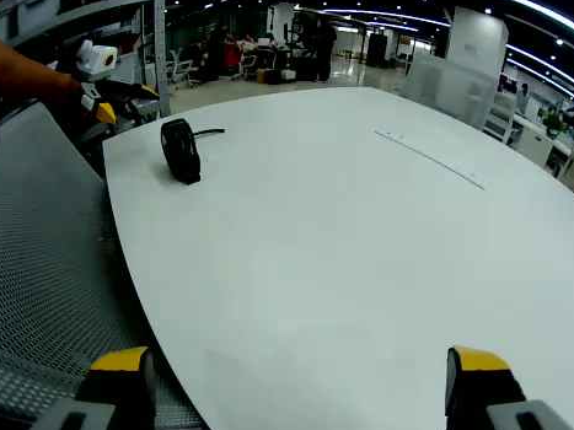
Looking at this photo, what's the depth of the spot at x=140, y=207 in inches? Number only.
13.2
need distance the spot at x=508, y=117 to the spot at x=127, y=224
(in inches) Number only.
123.9
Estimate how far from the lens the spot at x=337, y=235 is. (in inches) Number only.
11.8
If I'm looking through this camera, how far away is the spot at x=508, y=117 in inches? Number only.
72.7
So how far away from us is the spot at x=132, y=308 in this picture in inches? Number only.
8.8
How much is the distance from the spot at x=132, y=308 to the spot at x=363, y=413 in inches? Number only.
9.4
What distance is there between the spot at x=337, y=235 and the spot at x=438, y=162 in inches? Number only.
14.1
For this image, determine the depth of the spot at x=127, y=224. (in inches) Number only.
12.0
